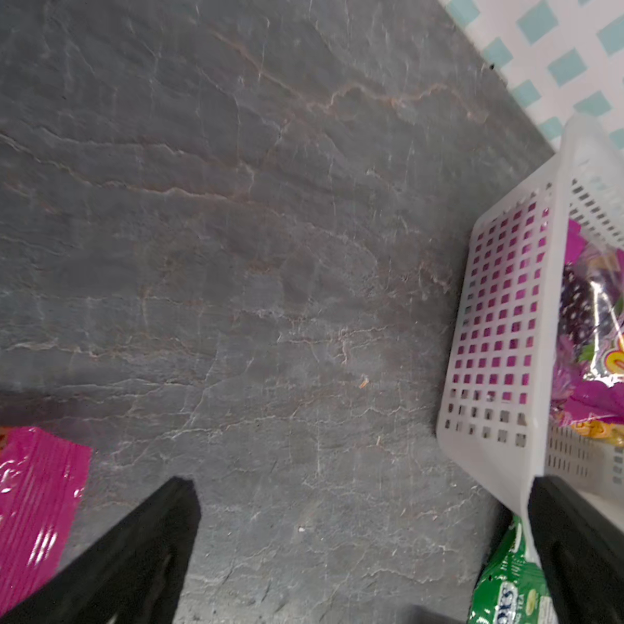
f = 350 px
Which way must the green candy bag near 510,599 move to be centred horizontally in the photo, right or left?
left
Would the gripper fingertips overshoot the green candy bag near 510,599 given a forward move of 40 millimetres?
No
